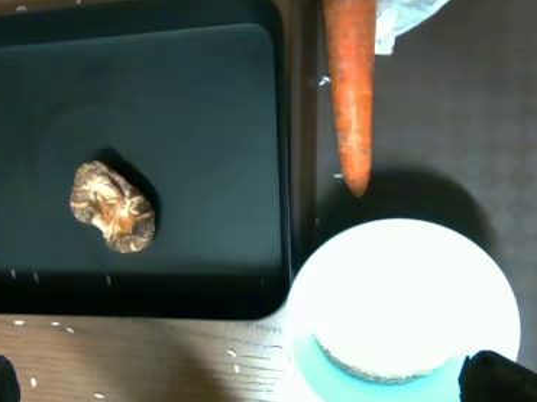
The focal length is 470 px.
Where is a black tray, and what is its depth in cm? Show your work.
Location: (135, 84)
Edge pixels: (69, 10), (104, 314)
Span in pixels = sqrt((104 - 69)**2 + (314 - 10)**2) = 306 px
Real span ~ 19.9 cm
Distance = focal length * real span / span in pixels = 470 * 19.9 / 306 = 30.6 cm
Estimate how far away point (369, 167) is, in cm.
27.4
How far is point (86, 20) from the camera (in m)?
0.30
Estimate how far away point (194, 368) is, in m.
0.33
